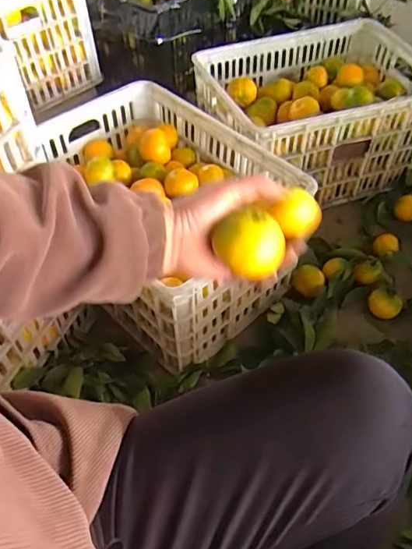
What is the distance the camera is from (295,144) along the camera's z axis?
0.92 m

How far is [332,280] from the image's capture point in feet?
2.97

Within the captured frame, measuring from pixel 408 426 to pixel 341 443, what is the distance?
57 mm

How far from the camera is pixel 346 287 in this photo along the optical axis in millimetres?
900

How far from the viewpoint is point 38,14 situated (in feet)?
3.40

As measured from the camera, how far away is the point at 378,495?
0.36 meters

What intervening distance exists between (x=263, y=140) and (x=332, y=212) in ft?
1.00

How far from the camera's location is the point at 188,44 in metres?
1.25

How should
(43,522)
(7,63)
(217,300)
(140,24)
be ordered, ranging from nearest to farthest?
(43,522) → (7,63) → (217,300) → (140,24)

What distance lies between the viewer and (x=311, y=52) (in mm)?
1111

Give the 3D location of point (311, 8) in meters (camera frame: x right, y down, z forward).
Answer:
(0.313, -0.780, 1.408)

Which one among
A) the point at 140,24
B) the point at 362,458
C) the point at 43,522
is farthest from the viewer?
the point at 140,24

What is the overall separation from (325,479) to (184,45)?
1.18 meters

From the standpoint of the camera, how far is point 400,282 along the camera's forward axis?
0.98 metres

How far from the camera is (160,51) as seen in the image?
122.8cm

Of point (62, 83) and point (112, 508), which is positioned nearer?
point (112, 508)

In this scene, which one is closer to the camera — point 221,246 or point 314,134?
point 221,246

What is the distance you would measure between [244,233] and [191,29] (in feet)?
3.42

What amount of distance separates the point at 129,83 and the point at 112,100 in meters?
0.05

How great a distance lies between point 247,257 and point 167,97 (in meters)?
0.67

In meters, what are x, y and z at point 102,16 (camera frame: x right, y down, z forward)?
(-0.255, -0.633, 1.187)

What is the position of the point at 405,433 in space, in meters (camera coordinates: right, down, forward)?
(0.155, 0.124, 0.357)
